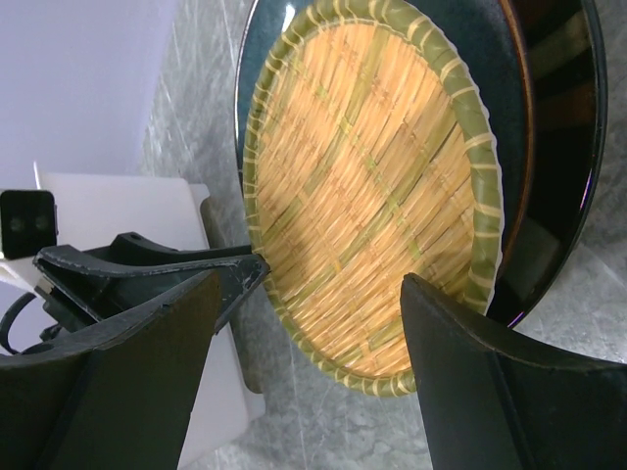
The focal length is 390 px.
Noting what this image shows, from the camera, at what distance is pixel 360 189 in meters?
0.18

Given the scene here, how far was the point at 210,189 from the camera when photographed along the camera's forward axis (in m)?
0.47

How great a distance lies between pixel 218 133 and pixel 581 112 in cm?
37.2

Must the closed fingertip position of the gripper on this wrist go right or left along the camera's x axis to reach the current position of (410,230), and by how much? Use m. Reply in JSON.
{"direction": "right", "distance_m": 0.041}

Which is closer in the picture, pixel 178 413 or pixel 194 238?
pixel 178 413

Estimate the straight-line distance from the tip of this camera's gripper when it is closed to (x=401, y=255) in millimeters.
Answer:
42

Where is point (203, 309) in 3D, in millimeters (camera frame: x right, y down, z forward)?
(-40, 26, 132)

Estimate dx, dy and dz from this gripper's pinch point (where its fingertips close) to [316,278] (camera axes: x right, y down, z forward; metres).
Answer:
(0.003, 0.007, 0.063)

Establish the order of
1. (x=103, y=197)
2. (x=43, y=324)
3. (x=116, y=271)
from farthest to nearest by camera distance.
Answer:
1. (x=43, y=324)
2. (x=103, y=197)
3. (x=116, y=271)

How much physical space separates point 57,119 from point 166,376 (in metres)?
0.67

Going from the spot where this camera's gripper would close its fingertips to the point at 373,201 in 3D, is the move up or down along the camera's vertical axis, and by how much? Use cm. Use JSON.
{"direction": "up", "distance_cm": 3.3}

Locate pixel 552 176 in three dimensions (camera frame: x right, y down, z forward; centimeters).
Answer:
(7.3, -1.8, 12.1)

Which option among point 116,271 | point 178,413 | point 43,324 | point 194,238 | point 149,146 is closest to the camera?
point 178,413

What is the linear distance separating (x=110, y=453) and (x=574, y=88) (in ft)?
0.49

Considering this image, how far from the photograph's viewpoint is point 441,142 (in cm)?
13.3

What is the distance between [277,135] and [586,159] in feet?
0.52

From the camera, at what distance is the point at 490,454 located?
0.07 m

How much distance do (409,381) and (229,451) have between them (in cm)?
49.8

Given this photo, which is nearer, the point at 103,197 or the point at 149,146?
the point at 103,197

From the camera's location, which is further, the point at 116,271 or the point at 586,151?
the point at 116,271

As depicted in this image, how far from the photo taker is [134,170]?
2.598 feet

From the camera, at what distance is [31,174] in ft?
2.32

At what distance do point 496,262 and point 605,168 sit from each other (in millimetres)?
68

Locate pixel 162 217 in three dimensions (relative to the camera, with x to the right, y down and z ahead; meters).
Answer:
(-0.171, -0.016, 0.414)

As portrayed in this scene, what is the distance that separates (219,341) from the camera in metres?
0.41

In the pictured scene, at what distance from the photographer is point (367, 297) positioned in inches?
7.20

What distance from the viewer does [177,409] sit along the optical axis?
110 millimetres
